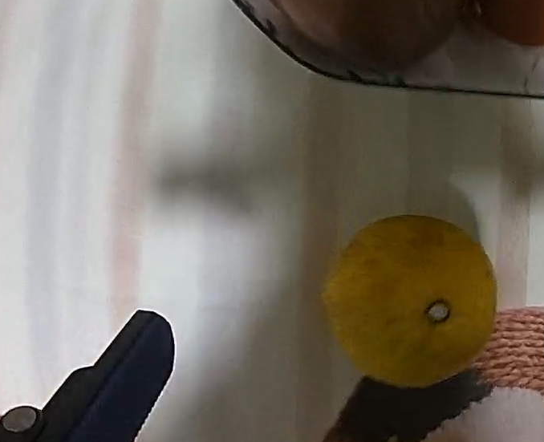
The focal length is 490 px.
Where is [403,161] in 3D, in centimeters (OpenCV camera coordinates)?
(5.1, -2.3, 18.6)

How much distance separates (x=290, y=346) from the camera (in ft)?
0.635

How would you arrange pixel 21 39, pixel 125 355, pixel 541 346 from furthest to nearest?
pixel 21 39 → pixel 541 346 → pixel 125 355

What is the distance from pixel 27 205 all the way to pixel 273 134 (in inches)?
4.62

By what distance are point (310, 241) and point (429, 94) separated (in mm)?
75

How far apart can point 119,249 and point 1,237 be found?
0.065 metres

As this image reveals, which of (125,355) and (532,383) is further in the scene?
(532,383)

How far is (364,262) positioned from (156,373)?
70mm

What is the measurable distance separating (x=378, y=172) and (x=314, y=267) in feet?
0.146

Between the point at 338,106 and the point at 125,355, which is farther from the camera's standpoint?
the point at 338,106

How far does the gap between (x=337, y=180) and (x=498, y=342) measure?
95mm

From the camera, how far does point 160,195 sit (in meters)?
0.197

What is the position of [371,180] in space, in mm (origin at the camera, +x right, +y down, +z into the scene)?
(38, -16, 187)

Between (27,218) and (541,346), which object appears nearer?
(541,346)

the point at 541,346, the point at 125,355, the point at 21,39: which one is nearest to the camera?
the point at 125,355

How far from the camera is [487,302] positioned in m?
0.140

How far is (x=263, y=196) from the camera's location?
0.192m

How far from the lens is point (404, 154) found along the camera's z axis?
18.5 centimetres

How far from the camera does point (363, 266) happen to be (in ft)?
0.473

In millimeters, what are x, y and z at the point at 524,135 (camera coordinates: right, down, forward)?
(102, -34, 179)

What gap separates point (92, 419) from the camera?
0.257ft

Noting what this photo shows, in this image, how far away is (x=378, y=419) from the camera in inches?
7.50

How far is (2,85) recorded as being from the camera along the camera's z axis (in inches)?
8.11
